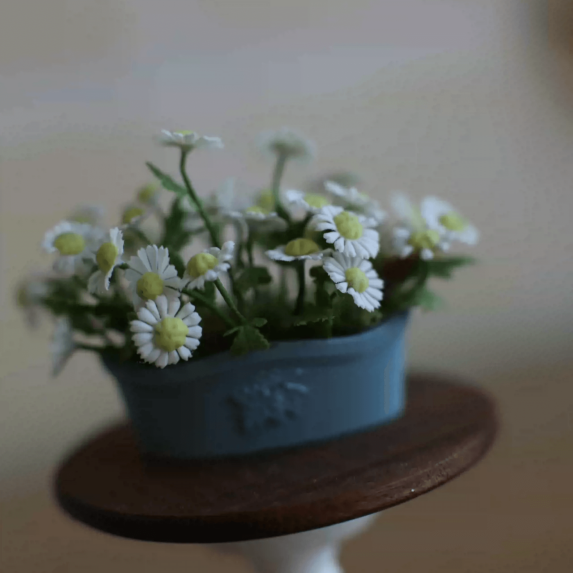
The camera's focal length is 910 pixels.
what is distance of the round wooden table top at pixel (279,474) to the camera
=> Around 0.119 metres.
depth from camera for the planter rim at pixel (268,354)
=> Around 0.120 metres.
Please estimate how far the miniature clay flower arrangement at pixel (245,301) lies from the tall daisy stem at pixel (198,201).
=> Around 0.015 metres.
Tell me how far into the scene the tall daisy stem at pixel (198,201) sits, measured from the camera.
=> Around 0.123 metres.
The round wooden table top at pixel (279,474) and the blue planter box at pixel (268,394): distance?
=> Around 0.011 metres.
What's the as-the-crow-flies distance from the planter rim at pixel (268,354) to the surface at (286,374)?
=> Around 0.004 metres.
